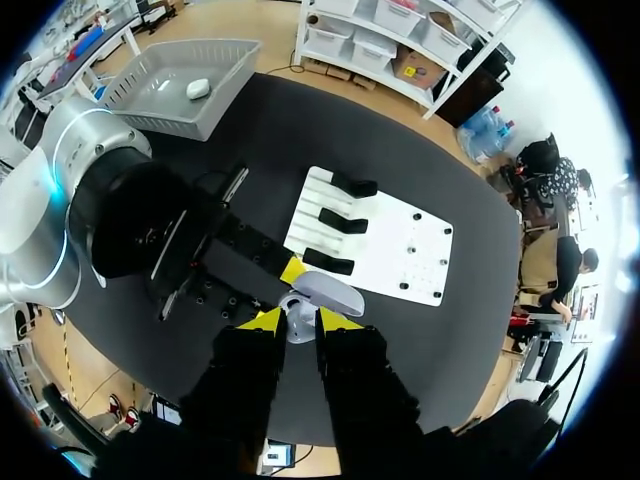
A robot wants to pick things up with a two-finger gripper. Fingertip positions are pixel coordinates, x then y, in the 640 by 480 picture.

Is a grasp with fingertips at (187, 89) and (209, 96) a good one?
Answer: Yes

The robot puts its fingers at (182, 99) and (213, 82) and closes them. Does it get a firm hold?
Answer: Yes

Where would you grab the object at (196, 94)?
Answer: [[183, 96], [215, 87]]

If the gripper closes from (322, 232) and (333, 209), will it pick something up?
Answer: Yes

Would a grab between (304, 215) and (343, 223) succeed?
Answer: No

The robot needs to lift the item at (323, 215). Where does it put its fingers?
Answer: [[335, 238], [342, 211]]

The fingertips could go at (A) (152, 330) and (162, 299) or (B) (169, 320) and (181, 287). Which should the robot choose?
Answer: B

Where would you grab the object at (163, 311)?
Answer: [[162, 296], [189, 313]]

